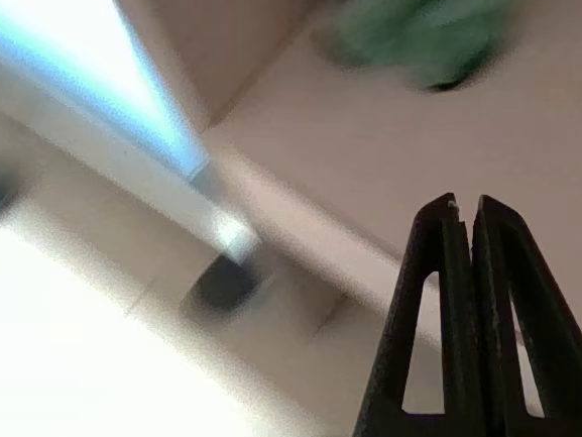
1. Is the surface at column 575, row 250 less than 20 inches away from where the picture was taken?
Yes
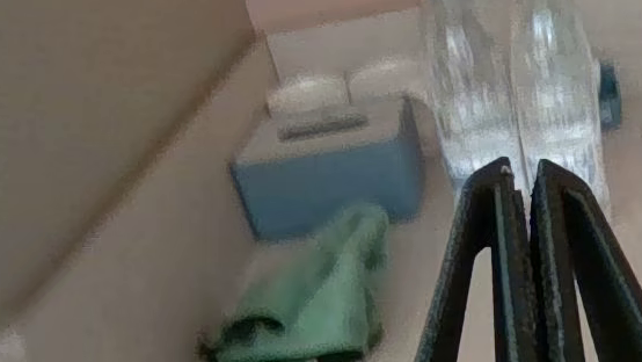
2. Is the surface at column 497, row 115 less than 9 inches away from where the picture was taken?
No
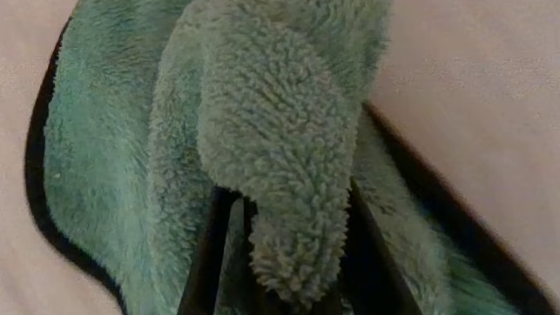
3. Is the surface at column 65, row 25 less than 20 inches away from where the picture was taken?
Yes
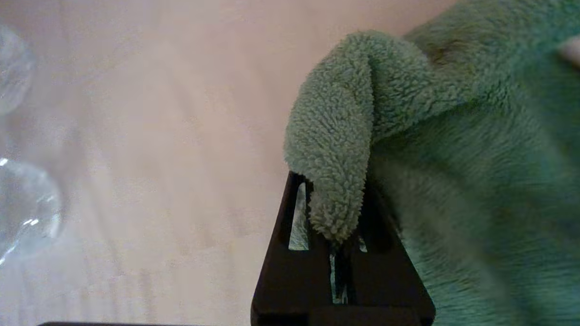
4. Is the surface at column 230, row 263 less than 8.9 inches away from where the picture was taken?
Yes
